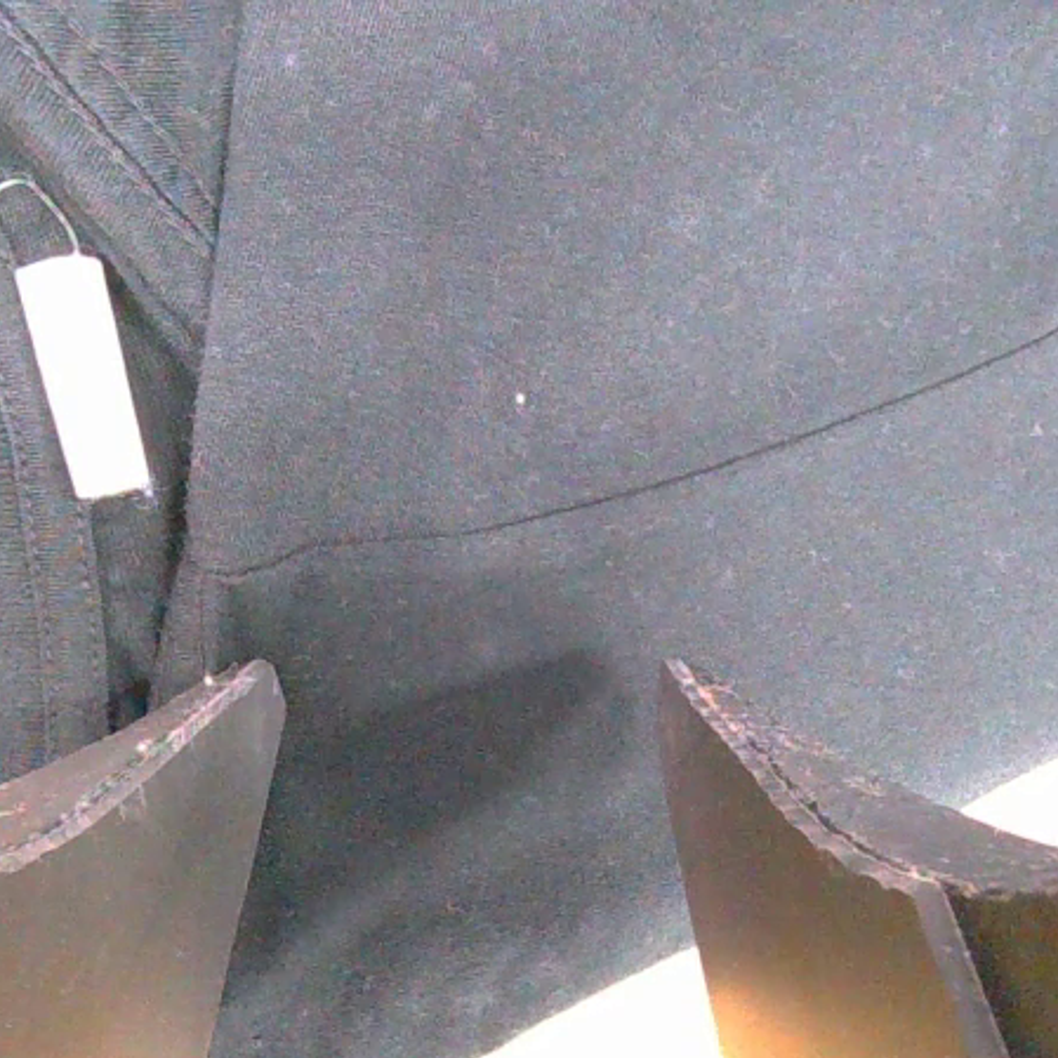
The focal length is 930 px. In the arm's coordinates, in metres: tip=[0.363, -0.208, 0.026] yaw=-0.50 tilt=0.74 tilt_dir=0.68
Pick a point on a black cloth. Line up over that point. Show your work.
Black cloth: at (783, 347)
Spot straight below the gripper: (448, 664)
Offset right in the image ≈ 0.064 m
Offset up in the image ≈ 0.052 m
Image right, in the arm's axes = (cos(yaw), sin(yaw)) = (cos(-0.50), sin(-0.50)) = (0.878, -0.479)
Image up, in the arm's axes = (-sin(yaw), cos(yaw)) = (0.479, 0.878)
Move = offset right × image right + offset up × image up = 0.064 × (0.878, -0.479) + 0.052 × (0.479, 0.878) = (0.081, 0.015) m
Goal = tip + move = (0.363, -0.208) + (0.081, 0.015) = (0.444, -0.193) m
Distance to move = √(0.081² + 0.015²) = 0.082 m
Lined up before the move (within 0.02 m)? 0.082 ≥ 0.02, so no
